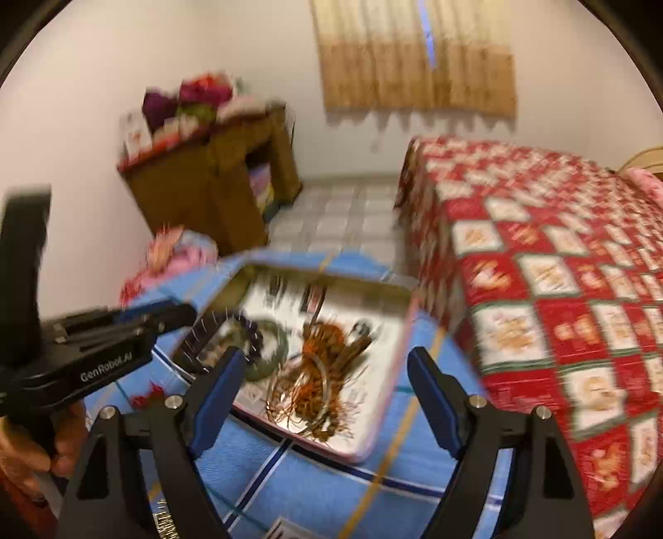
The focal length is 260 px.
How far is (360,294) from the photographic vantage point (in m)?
0.26

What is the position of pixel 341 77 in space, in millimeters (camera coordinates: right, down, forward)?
(130, -1480, 1388)

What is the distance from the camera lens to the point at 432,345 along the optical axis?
0.715 feet

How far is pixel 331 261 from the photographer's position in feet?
1.11

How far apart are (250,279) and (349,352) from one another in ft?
0.54

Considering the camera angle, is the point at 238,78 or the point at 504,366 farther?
the point at 238,78

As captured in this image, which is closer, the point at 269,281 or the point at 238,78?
the point at 269,281

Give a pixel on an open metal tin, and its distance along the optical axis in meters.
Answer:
[360,408], 0.187 meters

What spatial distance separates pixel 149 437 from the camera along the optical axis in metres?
0.06

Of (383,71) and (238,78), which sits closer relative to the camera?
(383,71)

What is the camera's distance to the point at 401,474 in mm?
138

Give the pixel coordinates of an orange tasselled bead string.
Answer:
(327,373)

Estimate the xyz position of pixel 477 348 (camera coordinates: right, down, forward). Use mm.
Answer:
(172, 73, 240)

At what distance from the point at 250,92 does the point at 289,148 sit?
2.068 feet

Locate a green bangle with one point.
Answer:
(274, 357)

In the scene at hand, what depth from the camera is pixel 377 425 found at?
0.14 meters

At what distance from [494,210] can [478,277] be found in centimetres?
20.6

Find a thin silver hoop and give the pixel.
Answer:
(290,394)

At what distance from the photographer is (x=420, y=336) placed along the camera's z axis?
0.23 m

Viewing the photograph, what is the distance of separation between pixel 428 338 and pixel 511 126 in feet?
7.27

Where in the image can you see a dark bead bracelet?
[253, 332]

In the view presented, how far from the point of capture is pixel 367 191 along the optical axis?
1924 millimetres
